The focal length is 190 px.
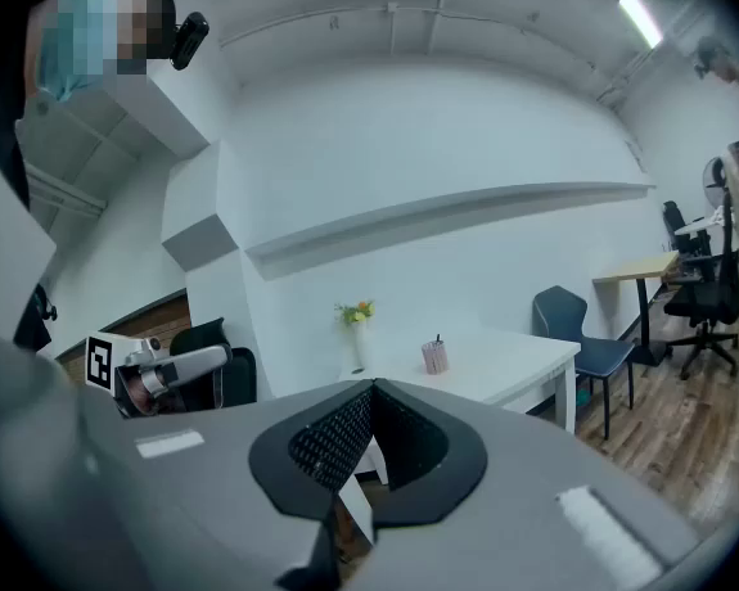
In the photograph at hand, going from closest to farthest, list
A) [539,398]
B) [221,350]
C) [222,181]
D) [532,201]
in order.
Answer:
[221,350] < [222,181] < [539,398] < [532,201]

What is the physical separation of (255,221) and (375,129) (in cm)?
86.5

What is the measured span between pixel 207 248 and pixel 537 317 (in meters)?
1.898

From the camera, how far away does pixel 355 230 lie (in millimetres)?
1053

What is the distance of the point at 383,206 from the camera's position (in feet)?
2.894

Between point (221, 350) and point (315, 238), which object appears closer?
point (221, 350)

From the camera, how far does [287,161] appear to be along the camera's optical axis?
90.8 centimetres

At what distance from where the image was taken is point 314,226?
2.927 ft

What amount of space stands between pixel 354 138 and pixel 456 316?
116.5cm

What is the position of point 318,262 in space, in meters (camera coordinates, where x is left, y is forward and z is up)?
(0.285, 1.044, 0.180)

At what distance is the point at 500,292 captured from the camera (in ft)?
3.287

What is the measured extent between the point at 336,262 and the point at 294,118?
998 millimetres

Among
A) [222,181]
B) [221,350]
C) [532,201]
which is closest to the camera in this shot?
[221,350]

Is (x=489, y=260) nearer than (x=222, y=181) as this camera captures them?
No

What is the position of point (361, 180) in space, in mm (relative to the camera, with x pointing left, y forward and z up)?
(42, 892, 583)

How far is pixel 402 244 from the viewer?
3.411 feet

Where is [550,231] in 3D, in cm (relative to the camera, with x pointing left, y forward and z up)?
(-128.7, 102.3, 44.1)

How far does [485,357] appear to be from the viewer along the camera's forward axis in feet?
2.052

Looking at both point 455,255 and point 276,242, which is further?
point 455,255

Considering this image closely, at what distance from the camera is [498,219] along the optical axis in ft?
3.405

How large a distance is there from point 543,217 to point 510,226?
1.131ft

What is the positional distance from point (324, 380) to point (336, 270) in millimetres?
600

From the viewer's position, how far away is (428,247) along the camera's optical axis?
1.035 metres
